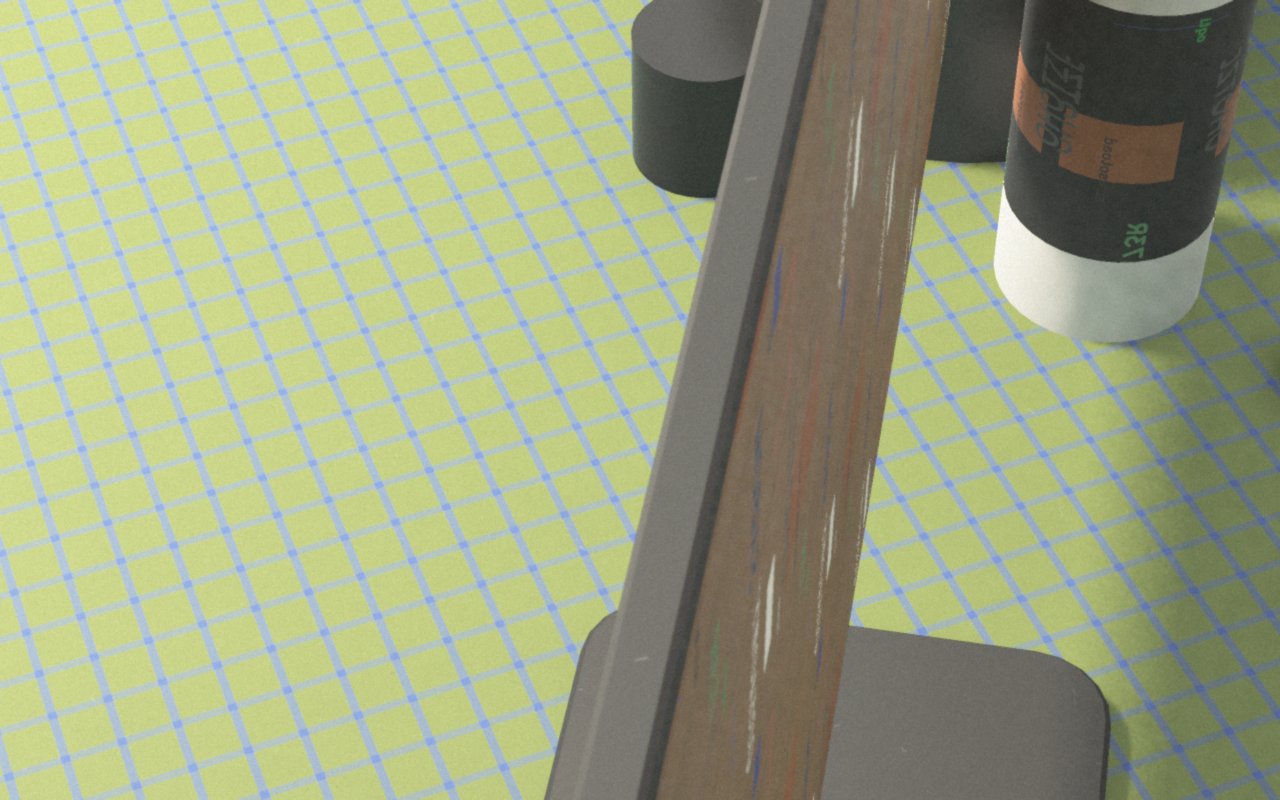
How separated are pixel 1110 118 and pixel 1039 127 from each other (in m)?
0.031

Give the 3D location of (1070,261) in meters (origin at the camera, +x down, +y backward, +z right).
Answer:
(-0.049, -0.965, 0.151)

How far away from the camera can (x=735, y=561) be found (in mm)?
367

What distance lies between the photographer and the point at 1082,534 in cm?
92.8

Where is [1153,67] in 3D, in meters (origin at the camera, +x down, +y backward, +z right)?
(-0.108, -0.895, 0.167)

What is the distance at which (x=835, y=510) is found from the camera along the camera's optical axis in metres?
0.605

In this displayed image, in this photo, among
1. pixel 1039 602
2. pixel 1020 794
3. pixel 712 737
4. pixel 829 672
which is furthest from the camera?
pixel 1039 602

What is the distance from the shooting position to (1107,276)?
96.5cm

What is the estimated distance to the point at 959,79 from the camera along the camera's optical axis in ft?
3.358

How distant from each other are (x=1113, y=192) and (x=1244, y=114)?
161 millimetres

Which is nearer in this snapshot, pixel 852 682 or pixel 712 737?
pixel 712 737

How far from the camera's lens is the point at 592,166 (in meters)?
1.055

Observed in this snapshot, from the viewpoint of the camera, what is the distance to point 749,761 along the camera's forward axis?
44.1cm

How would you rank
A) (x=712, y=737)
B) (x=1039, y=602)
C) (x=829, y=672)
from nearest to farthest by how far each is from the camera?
(x=712, y=737)
(x=829, y=672)
(x=1039, y=602)

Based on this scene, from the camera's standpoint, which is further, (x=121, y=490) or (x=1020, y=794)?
(x=121, y=490)

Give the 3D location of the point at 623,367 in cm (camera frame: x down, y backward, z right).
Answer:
(-1.2, -98.2, -0.6)

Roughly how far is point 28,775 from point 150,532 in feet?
0.338

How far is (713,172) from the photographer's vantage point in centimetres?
103.3

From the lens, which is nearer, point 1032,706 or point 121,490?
point 1032,706

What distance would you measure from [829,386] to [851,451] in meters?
0.119

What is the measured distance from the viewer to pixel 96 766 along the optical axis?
0.865 m

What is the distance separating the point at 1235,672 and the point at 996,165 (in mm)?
250

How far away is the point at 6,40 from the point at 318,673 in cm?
35.4
